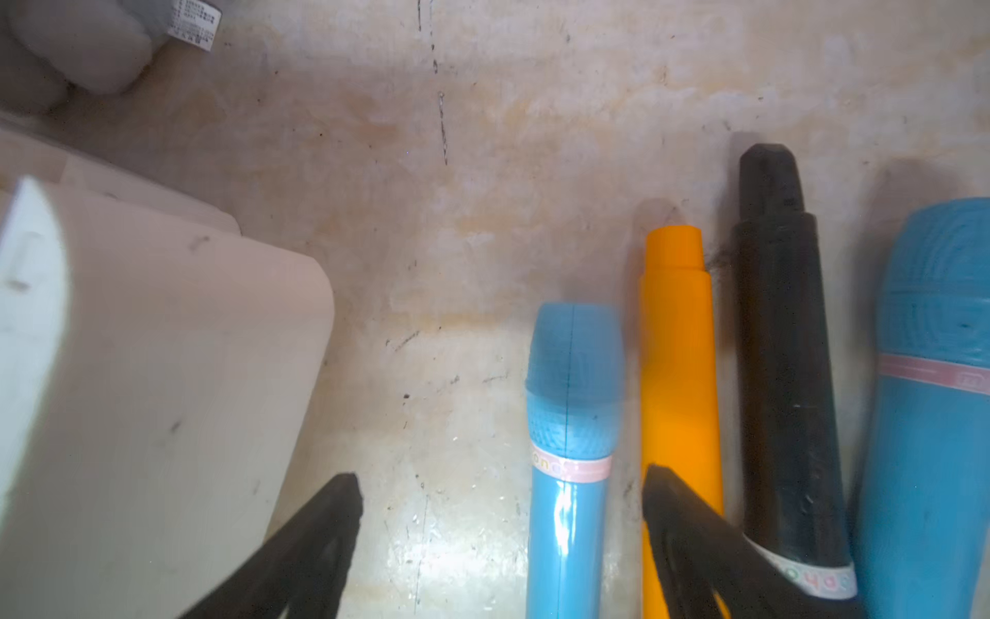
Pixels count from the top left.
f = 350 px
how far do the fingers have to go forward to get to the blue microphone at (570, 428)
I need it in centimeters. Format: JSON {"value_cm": 4.7}
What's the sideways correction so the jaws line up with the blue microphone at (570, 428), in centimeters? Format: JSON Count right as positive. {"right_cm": 3.0}
